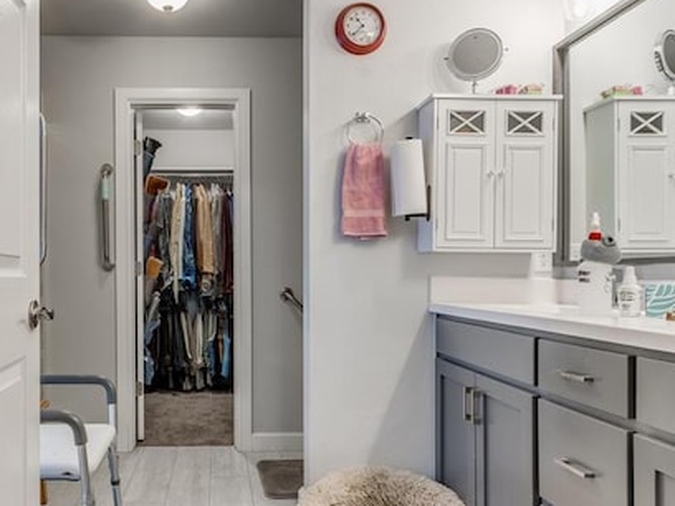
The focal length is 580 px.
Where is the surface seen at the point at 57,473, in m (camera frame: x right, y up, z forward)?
(-0.75, -0.59, 1.47)

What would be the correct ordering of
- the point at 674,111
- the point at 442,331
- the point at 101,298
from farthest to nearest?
the point at 101,298
the point at 442,331
the point at 674,111

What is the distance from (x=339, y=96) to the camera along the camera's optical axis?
2435 mm

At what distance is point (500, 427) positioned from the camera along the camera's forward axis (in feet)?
6.15

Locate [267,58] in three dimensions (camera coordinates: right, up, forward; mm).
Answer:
(-419, 1139, 3393)

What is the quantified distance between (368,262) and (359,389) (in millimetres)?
538

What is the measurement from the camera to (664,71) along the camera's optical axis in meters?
2.02

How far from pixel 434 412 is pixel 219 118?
3.44 metres

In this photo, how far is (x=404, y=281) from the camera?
8.10ft

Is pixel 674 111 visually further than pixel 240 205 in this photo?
No

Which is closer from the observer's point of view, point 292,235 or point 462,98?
point 462,98

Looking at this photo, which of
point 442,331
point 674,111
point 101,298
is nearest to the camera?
point 674,111

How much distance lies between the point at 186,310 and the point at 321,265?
2.67m

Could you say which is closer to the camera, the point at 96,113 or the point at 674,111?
the point at 674,111

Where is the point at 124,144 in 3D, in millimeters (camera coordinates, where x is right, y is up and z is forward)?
(-1234, 627, 3267)

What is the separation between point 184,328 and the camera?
4.78 metres

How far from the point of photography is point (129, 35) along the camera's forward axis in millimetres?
3273

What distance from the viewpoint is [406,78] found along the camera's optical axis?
247cm

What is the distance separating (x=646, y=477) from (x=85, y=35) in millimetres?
3372

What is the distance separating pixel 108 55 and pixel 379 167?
6.29ft

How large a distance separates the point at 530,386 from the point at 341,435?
97cm

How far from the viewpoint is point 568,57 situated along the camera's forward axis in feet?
8.25

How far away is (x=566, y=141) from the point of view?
252cm
